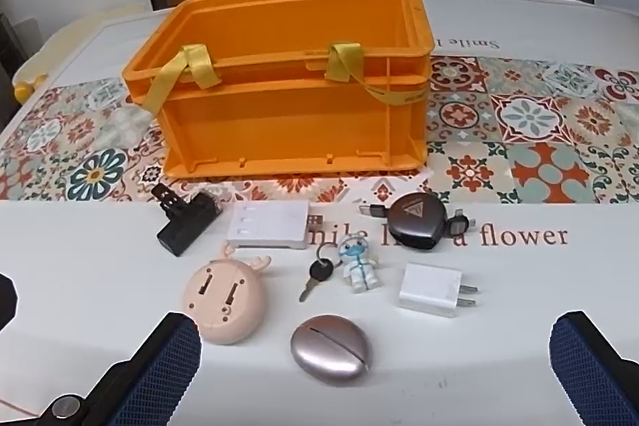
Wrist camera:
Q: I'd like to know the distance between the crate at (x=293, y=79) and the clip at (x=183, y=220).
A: Straight-line distance, the crate at (x=293, y=79) to the clip at (x=183, y=220): 17.0 centimetres.
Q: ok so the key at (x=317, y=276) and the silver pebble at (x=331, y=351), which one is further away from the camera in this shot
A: Looking at the key at (x=317, y=276) and the silver pebble at (x=331, y=351), the one further back is the key.
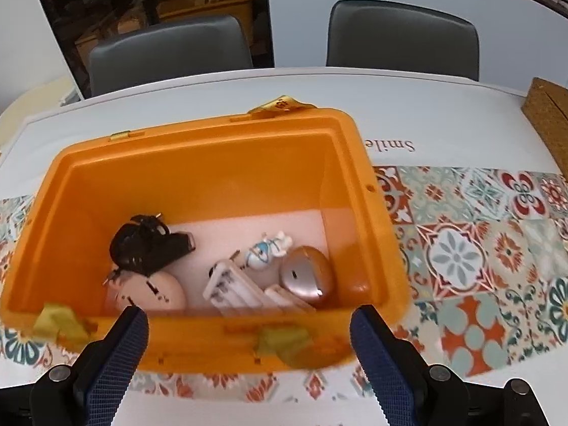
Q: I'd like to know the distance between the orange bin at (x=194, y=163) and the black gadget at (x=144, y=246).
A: Straight-line distance, the orange bin at (x=194, y=163) to the black gadget at (x=144, y=246): 10.6 centimetres.
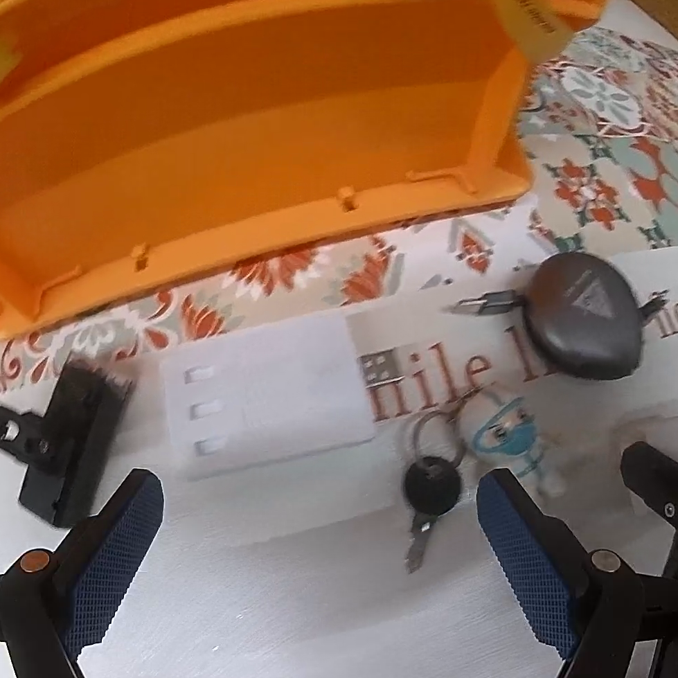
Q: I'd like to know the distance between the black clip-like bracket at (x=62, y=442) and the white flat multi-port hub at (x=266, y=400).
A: Straight-line distance, the black clip-like bracket at (x=62, y=442) to the white flat multi-port hub at (x=266, y=400): 8.2 centimetres.
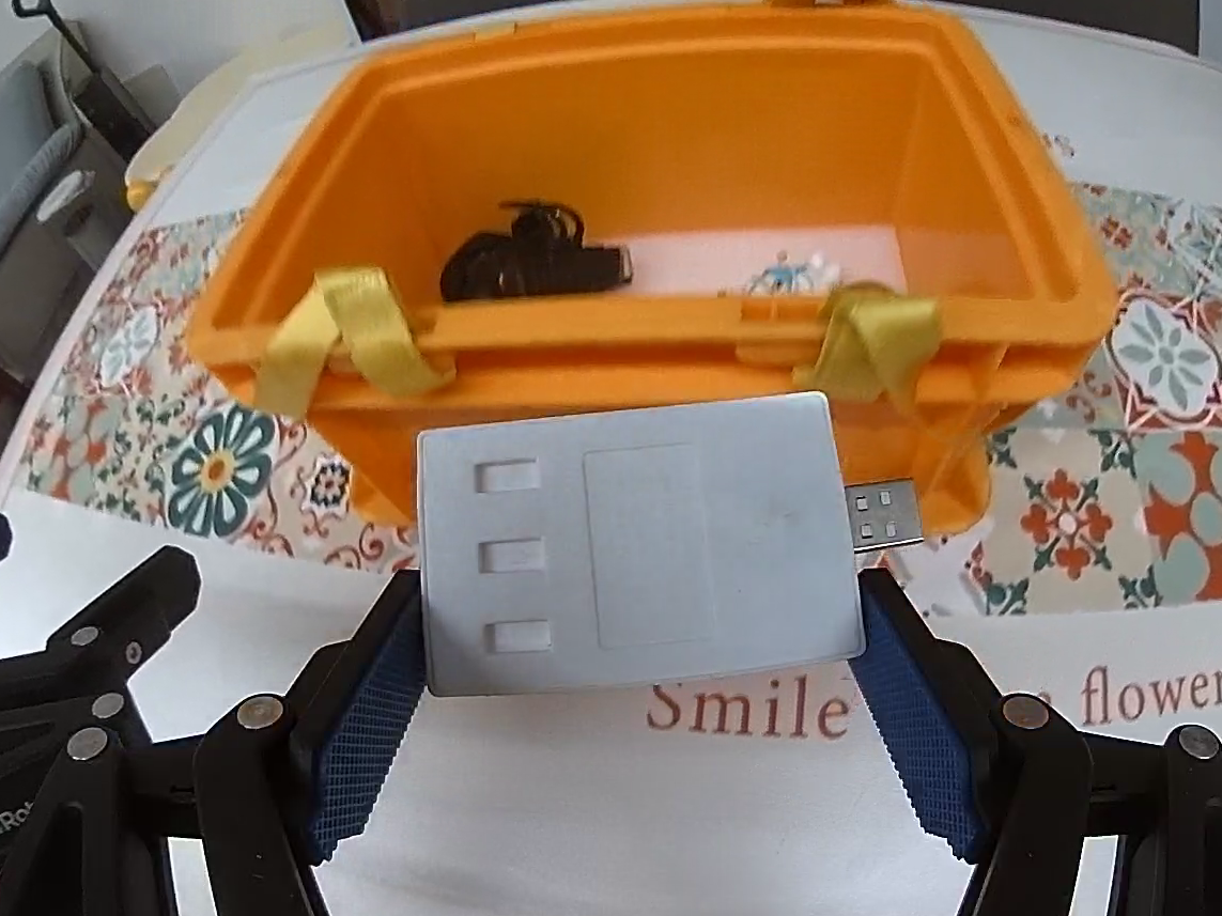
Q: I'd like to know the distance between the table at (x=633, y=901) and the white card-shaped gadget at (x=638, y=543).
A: Straight-line distance, the table at (x=633, y=901) to the white card-shaped gadget at (x=638, y=543): 19.2 centimetres.
